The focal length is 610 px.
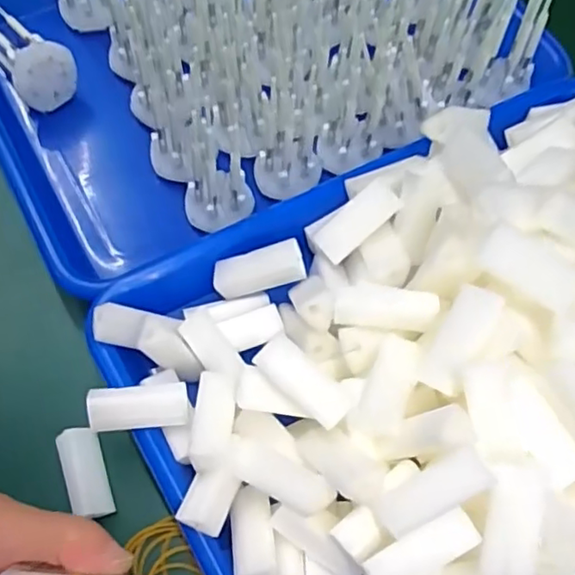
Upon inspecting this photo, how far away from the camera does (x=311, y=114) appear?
1.289 ft

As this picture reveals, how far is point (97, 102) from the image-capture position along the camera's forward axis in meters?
0.411

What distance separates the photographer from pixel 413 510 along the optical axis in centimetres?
22.4

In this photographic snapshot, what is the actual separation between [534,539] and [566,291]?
0.104 metres

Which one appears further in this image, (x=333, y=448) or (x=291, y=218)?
(x=291, y=218)

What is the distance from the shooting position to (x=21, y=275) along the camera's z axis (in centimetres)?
79.2

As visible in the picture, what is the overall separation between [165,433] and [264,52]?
0.258 m

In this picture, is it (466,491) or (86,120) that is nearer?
(466,491)

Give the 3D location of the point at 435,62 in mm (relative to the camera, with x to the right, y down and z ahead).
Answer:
(90, -130, 415)

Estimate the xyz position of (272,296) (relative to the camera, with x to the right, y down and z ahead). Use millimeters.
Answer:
(-8, 8, 327)

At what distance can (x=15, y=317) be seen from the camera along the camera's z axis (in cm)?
79.1

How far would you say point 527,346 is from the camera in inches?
10.38

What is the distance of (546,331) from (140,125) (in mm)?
267

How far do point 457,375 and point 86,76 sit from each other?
1.021ft

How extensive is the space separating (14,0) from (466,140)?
0.306 meters

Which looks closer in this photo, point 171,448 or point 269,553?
point 269,553

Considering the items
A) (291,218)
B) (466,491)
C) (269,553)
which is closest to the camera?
(466,491)

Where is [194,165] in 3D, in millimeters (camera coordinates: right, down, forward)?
(-55, -66, 375)

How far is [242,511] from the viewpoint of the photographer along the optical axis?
0.261m

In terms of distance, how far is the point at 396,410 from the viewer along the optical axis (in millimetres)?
260

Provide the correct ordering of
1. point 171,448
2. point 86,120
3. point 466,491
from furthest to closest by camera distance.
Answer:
1. point 86,120
2. point 171,448
3. point 466,491

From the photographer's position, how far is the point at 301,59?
1.346 feet

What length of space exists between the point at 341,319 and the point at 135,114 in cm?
20.2
